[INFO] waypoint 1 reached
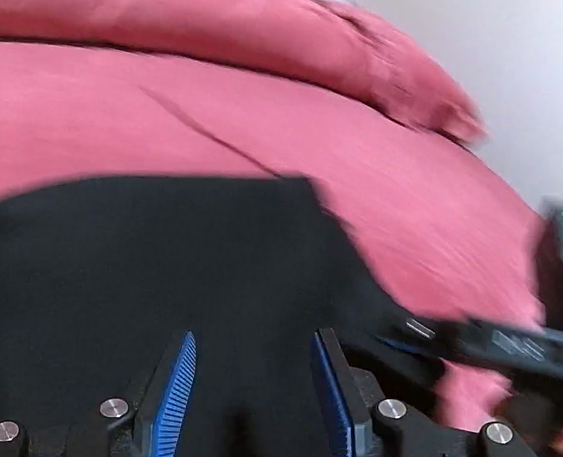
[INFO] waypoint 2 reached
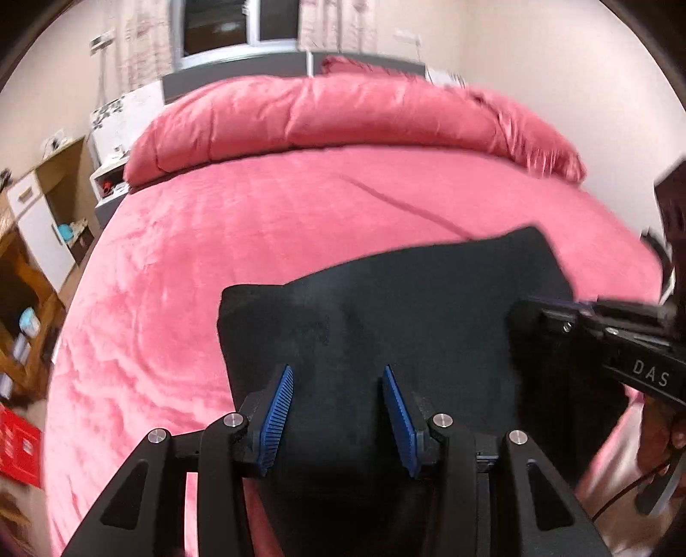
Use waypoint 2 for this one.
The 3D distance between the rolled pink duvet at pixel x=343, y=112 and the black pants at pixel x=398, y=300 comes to 57 centimeters.
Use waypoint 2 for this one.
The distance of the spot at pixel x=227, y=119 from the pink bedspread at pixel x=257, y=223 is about 35 centimeters.
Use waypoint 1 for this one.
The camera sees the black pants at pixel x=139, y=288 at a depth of 25 centimeters.
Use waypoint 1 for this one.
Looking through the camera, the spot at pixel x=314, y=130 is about 68 centimeters away.
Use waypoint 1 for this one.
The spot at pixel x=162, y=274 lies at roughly 26 centimeters from the camera.
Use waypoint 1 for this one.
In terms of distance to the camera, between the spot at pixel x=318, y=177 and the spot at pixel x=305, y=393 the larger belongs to the spot at pixel x=318, y=177.
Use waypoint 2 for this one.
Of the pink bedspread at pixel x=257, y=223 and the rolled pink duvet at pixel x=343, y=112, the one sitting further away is the rolled pink duvet.
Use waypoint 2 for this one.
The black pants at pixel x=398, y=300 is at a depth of 16 centimeters.
